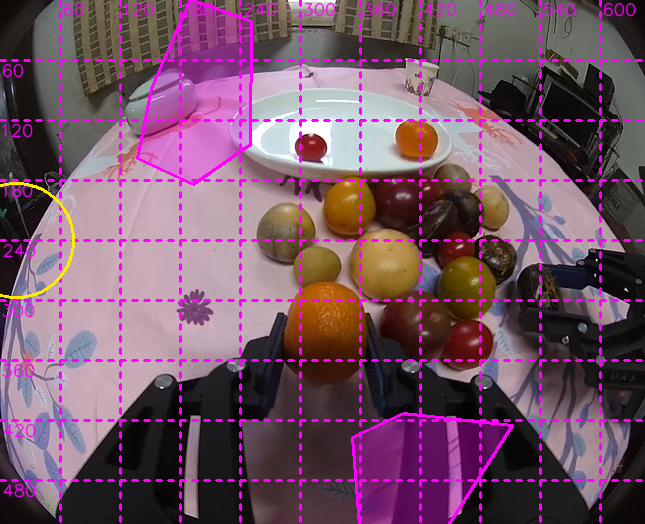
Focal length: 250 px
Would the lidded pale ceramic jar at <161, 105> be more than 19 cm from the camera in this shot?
Yes

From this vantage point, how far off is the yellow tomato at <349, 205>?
16.4 cm

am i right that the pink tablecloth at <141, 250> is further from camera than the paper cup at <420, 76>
No

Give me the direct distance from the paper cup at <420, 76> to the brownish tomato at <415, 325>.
49.0 cm

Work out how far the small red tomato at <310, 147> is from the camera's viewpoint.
21.2 cm

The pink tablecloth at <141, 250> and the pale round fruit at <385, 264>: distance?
18.8 cm

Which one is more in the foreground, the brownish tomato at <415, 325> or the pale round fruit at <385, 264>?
The brownish tomato

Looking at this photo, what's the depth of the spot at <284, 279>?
16.0 cm

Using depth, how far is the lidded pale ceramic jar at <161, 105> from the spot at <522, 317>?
50.6 cm

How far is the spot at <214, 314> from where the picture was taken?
14.2 cm

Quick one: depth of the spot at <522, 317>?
12.0 cm

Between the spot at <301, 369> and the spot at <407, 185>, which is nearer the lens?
The spot at <301, 369>

